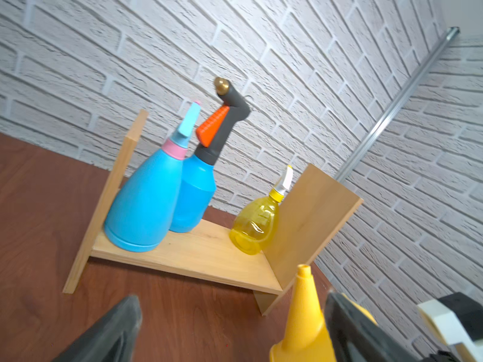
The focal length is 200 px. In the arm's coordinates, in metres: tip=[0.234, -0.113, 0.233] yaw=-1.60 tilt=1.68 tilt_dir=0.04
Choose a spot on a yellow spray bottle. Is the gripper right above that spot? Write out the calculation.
Yellow spray bottle: pixel (253, 230)
Where the gripper would land: below the picture
Gap right in the picture ≈ 0.109 m
Gap up in the picture ≈ 0.302 m
Picture right, in the arm's axes = (cos(yaw), sin(yaw)) = (cos(-1.60), sin(-1.60)) = (-0.029, -1.000)
Picture up, in the arm's axes = (-sin(yaw), cos(yaw)) = (1.000, -0.029)
Move = gap right × picture right + gap up × picture up = 0.109 × (-0.029, -1.000) + 0.302 × (1.000, -0.029) = (0.299, -0.118) m
Target = tip + move = (0.234, -0.113) + (0.299, -0.118) = (0.533, -0.231) m
Length of the move = √(0.299² + (-0.118)²) = 0.321 m
Lined up (within 0.02 m)? 0.321 ≥ 0.02, so no
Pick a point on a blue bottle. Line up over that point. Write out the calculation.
Blue bottle: pixel (199, 185)
Where the gripper would land: below the picture
Gap right in the picture ≈ -0.033 m
Gap up in the picture ≈ 0.242 m
Picture right, in the arm's axes = (cos(yaw), sin(yaw)) = (cos(-1.60), sin(-1.60)) = (-0.029, -1.000)
Picture up, in the arm's axes = (-sin(yaw), cos(yaw)) = (1.000, -0.029)
Move = gap right × picture right + gap up × picture up = -0.033 × (-0.029, -1.000) + 0.242 × (1.000, -0.029) = (0.243, 0.026) m
Target = tip + move = (0.234, -0.113) + (0.243, 0.026) = (0.477, -0.087) m
Length of the move = √(0.243² + 0.026²) = 0.244 m
Lined up already (within 0.02 m)? 0.244 ≥ 0.02, so no
